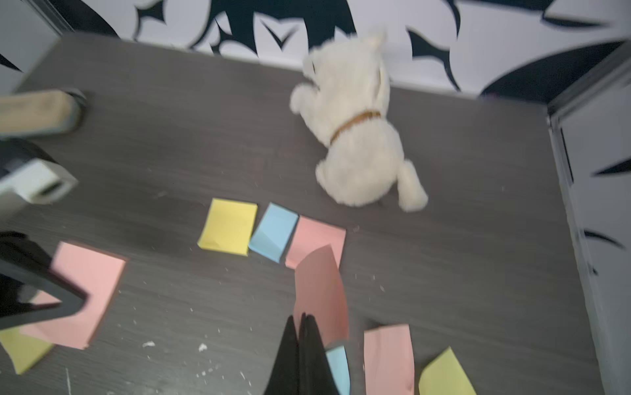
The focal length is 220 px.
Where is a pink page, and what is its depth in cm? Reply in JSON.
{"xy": [90, 269], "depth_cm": 20.6}
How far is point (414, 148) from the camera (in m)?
0.411
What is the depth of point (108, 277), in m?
0.207
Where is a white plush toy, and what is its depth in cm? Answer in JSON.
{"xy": [342, 107], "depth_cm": 32.1}
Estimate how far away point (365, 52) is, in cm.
31.0
